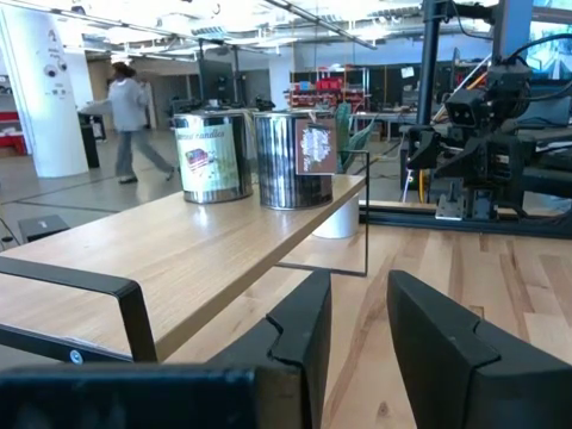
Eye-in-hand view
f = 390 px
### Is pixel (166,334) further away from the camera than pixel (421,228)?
No.

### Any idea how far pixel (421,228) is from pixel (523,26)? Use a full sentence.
As the crow flies, pixel (421,228) to pixel (523,26) is 13.6 inches.

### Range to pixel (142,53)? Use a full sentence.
Pixel (142,53) is at a depth of 170.4 inches.

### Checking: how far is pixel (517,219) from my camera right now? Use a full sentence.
Pixel (517,219) is at a depth of 25.0 inches.

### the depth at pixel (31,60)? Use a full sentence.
The picture puts pixel (31,60) at a depth of 147.5 inches.

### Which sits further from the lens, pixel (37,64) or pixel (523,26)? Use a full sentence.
Of pixel (523,26) and pixel (37,64), the camera is farther from pixel (37,64).

